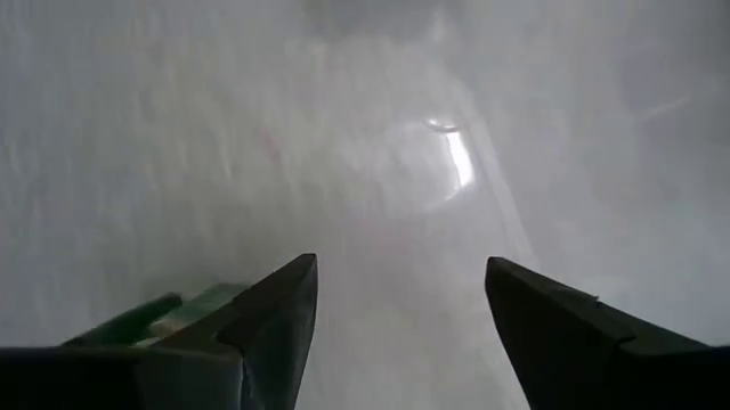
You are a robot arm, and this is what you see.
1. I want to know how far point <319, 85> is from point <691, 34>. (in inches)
It comes to 9.0 in.
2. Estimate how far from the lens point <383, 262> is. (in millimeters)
Close to 227 mm.
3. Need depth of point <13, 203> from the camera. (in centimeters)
The depth is 22.7 cm.
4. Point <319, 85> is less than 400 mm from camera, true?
yes
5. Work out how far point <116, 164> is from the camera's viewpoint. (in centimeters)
Depth: 22.6 cm.
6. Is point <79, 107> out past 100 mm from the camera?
yes
